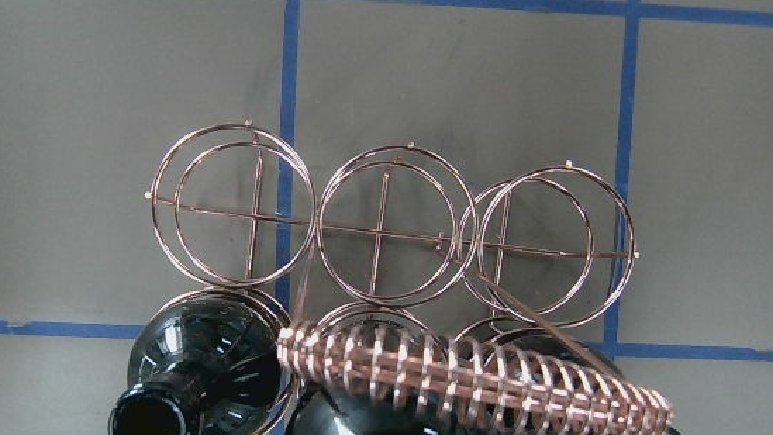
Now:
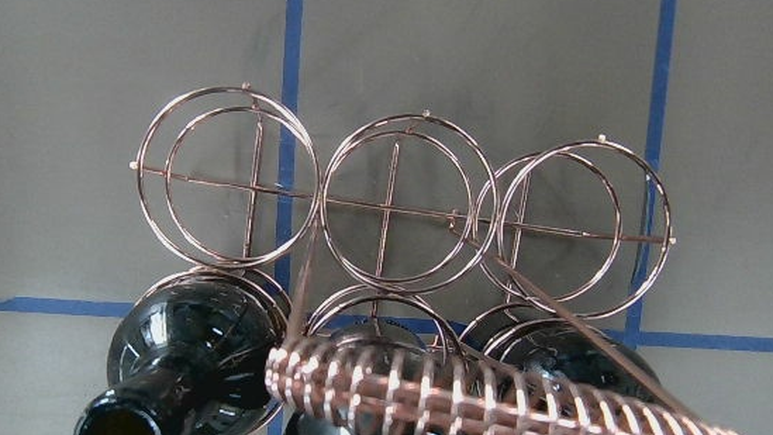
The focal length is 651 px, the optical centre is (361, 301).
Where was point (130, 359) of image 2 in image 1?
[148, 367]
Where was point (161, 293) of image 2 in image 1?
[174, 309]
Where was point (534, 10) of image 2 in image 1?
[508, 51]
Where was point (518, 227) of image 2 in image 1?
[500, 248]
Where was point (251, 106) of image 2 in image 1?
[252, 141]
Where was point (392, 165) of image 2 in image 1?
[382, 193]
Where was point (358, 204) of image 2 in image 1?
[351, 230]
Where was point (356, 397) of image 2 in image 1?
[349, 363]
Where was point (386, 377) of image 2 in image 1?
[373, 347]
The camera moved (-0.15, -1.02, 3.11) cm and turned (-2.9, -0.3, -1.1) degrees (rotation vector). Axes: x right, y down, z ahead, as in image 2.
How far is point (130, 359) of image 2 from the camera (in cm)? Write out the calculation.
Match in image 1: (148, 367)
Lens distortion: small
Corrected for the turn = (148, 367) rotated by (2.9, 0.3, 1.1) degrees = (152, 330)
Parallax in y = 330 - 359 = -29 px
Pixels from centre = 330 - 301 = 29 px
Depth = (focal length * move down - pixels from centre * move ahead) / parallax = (651 * (-1.02) - 29 * 3.11) / (-29) = (-664.02 - 90.19) / (-29) = -754.21 / (-29) = 26.0 cm
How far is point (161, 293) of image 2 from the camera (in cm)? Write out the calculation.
Match in image 1: (174, 309)
Lens distortion: small
Corrected for the turn = (174, 309) rotated by (2.9, 0.3, 1.1) degrees = (178, 272)
Parallax in y = 272 - 293 = -21 px
Pixels from centre = 272 - 301 = -29 px
Depth = (focal length * move down - pixels from centre * move ahead) / parallax = (651 * (-1.02) - (-29) * 3.11) / (-21) = (-664.02 - (-90.19)) / (-21) = -573.83 / (-21) = 27.3 cm
